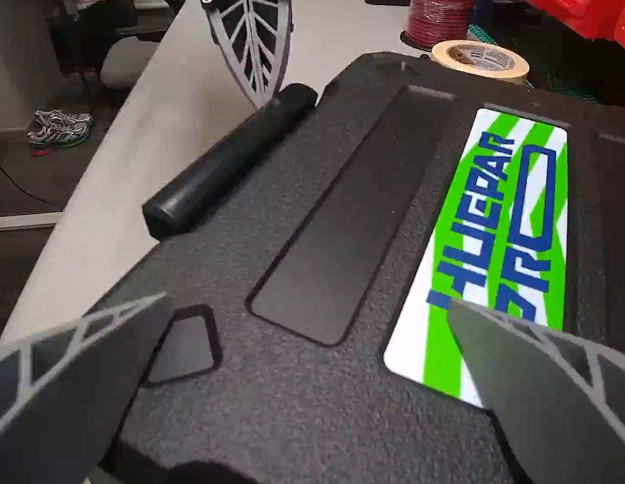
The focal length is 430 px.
From the camera's viewpoint, the closer of pixel (174, 74) and pixel (67, 39) is pixel (174, 74).
The depth at pixel (584, 245) is 12.9 cm.
In this image, the depth of pixel (610, 271) is roughly 12.1 cm.
The distance from pixel (67, 39) to pixel (372, 252) is 266.2 cm.
The distance from the camera to pixel (372, 252) is 12.9 cm.
